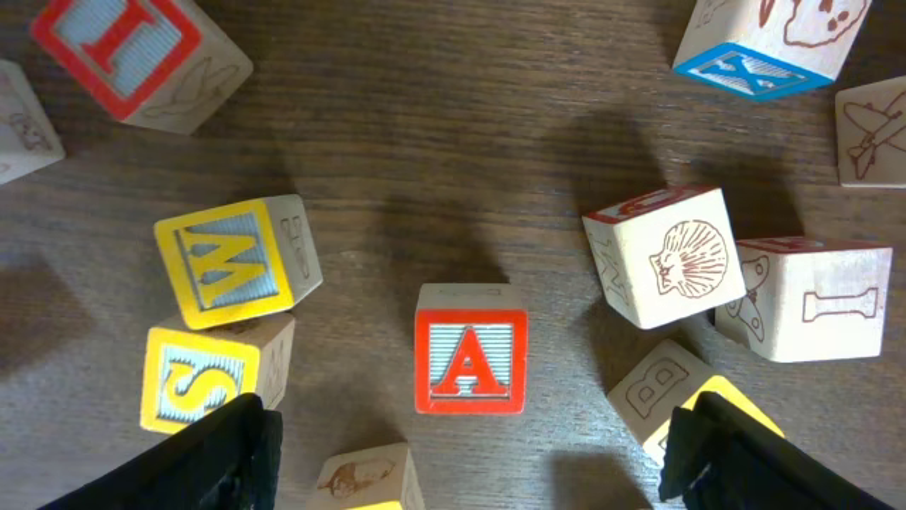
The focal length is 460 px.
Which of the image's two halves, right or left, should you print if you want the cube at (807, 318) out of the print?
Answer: left
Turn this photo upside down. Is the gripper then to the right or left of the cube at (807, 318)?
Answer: right
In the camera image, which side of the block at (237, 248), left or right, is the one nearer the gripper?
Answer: right
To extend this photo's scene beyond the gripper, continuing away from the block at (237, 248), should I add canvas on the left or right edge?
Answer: right
